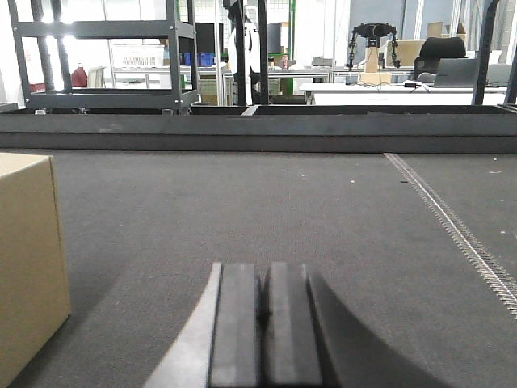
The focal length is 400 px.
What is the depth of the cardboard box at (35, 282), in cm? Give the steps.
Actual size ≈ 16.0 cm
Opposite edges: (35, 155), (35, 355)
Apparent size = 355 - 155 = 200 px
Depth = focal length * actual size / apparent size = 400 * 16.0 / 200 = 32.0 cm
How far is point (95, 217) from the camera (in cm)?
59.5
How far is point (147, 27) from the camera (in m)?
1.635
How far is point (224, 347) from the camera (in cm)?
7.8
